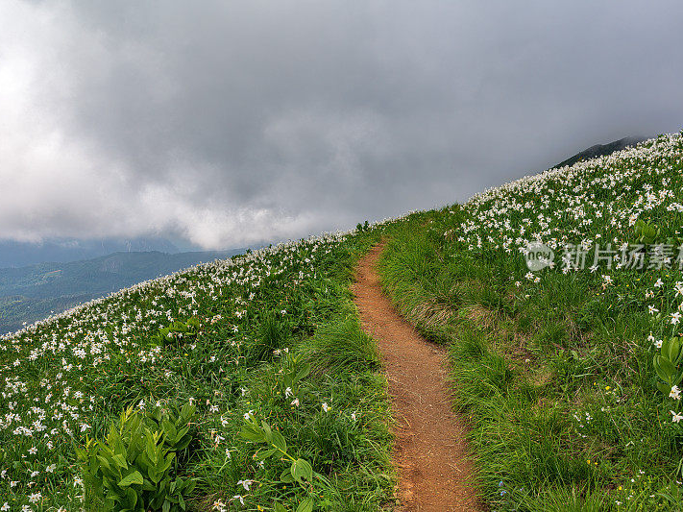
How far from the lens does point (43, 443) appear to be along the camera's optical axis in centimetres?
708

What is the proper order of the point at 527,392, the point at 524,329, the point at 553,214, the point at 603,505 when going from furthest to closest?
the point at 553,214 → the point at 524,329 → the point at 527,392 → the point at 603,505

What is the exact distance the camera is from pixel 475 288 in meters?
8.19

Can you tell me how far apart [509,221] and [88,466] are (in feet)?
33.2

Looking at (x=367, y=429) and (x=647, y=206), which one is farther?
(x=647, y=206)

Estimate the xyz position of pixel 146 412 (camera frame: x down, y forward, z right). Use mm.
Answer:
(2453, 6179, -3041)

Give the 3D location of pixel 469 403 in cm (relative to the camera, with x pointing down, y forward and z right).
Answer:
(222, 575, 192)

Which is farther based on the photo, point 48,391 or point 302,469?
point 48,391

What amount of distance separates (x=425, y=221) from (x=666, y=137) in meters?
10.5

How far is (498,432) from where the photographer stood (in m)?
4.74

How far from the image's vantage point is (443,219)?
1404 cm

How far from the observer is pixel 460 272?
9040 millimetres

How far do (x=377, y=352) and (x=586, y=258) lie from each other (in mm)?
4589

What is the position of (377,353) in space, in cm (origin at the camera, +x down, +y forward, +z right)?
(173, 681, 63)

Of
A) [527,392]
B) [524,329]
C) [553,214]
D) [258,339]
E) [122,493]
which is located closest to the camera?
[122,493]

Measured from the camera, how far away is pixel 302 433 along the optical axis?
4.87 metres

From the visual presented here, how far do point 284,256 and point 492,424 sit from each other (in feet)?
33.7

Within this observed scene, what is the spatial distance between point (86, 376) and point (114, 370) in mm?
1160

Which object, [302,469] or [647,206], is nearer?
[302,469]

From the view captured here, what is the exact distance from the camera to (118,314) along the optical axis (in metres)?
13.3

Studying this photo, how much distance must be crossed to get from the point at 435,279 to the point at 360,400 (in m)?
4.51

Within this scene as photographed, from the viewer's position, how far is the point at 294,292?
9.77m

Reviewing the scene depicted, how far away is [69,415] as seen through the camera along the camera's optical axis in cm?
760
